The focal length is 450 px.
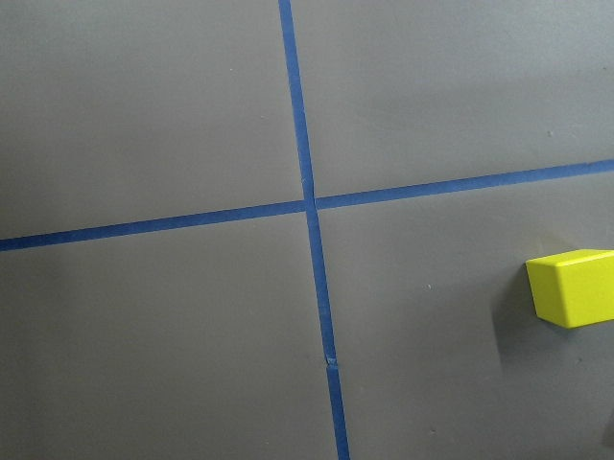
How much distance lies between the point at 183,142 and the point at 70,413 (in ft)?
0.822

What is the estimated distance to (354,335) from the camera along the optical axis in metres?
0.375

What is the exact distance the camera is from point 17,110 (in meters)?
0.380

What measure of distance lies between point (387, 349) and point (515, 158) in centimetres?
19.3

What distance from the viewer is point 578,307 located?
1.060ft

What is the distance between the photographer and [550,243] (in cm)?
37.2

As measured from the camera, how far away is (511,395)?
373 mm

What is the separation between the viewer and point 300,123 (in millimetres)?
377

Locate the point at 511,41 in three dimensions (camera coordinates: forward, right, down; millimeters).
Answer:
(374, 172, -161)

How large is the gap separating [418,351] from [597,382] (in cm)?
15.1

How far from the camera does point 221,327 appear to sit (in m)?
0.377

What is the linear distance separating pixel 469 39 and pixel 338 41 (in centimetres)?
11.0

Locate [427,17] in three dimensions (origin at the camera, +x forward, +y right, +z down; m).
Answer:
(0.375, 0.101, -0.181)

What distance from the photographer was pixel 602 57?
1.219ft

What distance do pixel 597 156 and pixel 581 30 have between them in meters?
0.107

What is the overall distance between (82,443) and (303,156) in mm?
308

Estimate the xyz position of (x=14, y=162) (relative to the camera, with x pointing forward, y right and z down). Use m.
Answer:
(0.380, -0.250, -0.060)

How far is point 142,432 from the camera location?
1.239 feet
